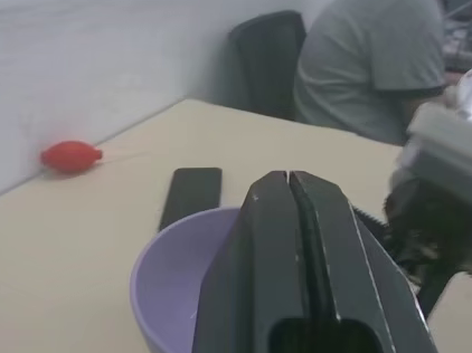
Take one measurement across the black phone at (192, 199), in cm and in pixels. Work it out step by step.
True size ≈ 7.1 cm
Endpoints: (166, 199), (219, 199)
Apparent size = 219 - 166 = 53 px
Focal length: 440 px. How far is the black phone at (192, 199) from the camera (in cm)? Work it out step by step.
Distance from the camera = focal length · true size / apparent size = 440 · 7.1 / 53 = 58.9 cm
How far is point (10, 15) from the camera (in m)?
0.554
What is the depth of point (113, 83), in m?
0.718
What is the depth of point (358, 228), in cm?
7.3
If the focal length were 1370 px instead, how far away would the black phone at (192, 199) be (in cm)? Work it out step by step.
Distance from the camera = focal length · true size / apparent size = 1370 · 7.1 / 53 = 183.5 cm
